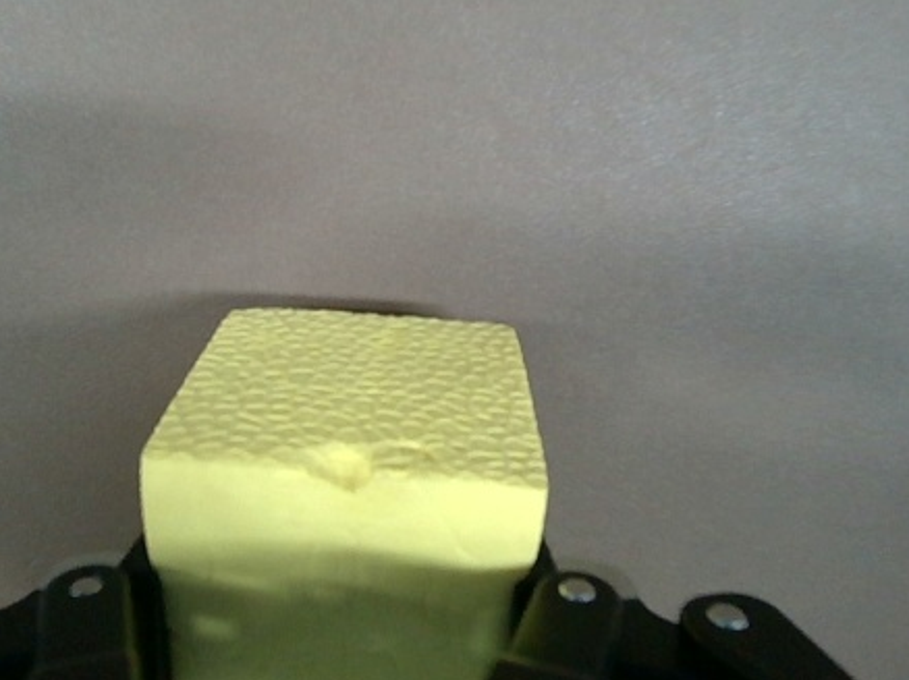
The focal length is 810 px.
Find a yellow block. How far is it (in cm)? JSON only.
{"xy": [347, 486], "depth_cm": 11.6}
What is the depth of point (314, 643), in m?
0.123
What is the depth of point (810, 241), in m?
0.201
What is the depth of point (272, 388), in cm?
13.8
